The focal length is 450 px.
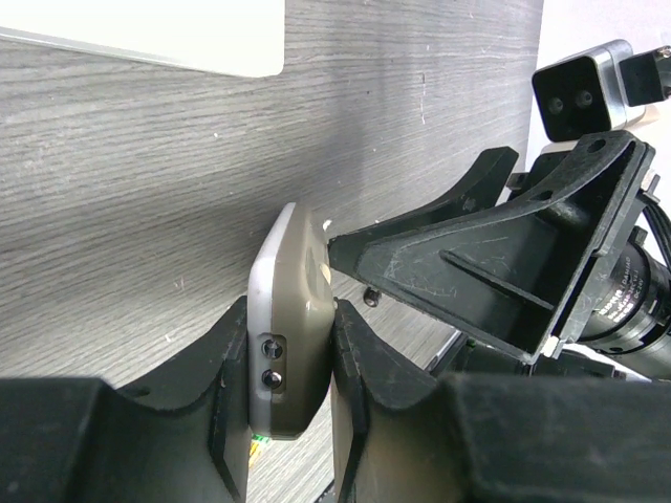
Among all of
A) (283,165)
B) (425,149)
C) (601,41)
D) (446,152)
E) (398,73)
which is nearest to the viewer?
(283,165)

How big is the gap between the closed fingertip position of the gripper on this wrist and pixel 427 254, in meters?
0.064

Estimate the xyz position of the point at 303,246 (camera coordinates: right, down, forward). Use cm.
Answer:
(-0.9, -0.1, 12.4)

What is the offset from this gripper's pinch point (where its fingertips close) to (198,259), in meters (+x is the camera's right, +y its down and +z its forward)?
(-0.042, -0.015, 0.038)

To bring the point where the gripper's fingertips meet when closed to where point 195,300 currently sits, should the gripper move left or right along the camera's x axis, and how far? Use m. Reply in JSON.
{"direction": "left", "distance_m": 0.044}

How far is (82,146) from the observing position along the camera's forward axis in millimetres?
138

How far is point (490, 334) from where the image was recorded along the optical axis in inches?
7.22

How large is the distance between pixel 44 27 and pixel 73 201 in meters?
0.052

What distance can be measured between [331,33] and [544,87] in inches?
4.58

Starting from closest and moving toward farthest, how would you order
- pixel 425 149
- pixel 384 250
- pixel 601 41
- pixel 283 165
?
pixel 384 250 → pixel 283 165 → pixel 425 149 → pixel 601 41

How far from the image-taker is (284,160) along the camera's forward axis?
0.223 meters

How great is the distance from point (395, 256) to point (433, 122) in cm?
22.7

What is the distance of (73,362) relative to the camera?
14.6 centimetres

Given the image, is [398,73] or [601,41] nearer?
[398,73]

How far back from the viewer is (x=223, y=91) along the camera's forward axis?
18.4 cm

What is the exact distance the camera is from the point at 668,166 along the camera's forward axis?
2.029 feet

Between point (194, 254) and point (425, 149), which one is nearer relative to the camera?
point (194, 254)

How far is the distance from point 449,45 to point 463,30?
35 millimetres

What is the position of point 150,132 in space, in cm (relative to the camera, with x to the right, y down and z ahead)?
(-6.7, -4.3, 15.8)

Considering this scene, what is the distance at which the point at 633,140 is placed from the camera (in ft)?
0.604

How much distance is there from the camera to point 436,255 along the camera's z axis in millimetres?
183

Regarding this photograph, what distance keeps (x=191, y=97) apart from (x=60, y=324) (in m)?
0.095

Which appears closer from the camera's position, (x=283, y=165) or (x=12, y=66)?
(x=12, y=66)

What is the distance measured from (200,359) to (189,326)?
0.346 ft

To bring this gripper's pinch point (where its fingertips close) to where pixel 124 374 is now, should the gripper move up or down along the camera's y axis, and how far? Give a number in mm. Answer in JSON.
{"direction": "down", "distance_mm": 28}

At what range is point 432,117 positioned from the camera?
37.0cm

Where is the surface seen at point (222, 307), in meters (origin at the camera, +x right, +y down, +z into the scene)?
(-0.052, 0.026, 0.203)
